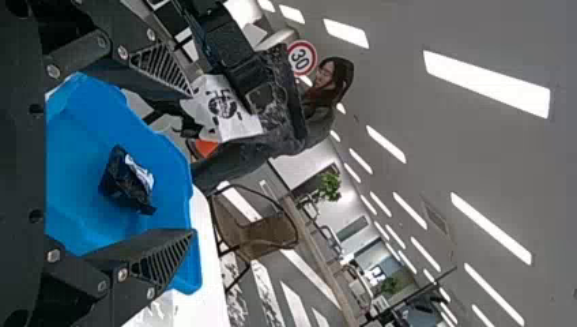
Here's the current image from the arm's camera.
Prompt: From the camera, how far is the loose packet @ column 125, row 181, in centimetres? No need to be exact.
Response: 43

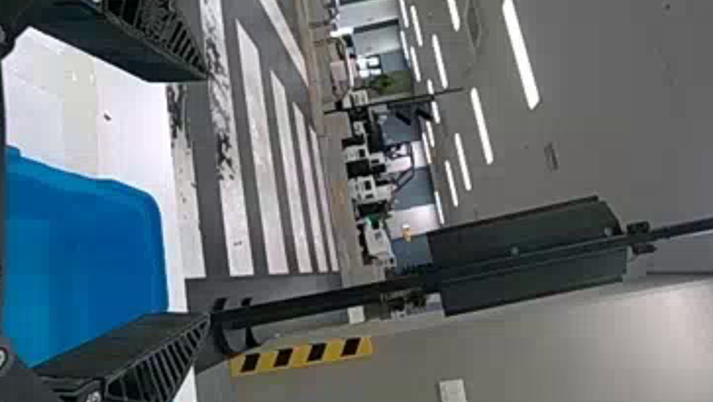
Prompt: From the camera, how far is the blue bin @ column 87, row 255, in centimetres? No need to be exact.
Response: 41

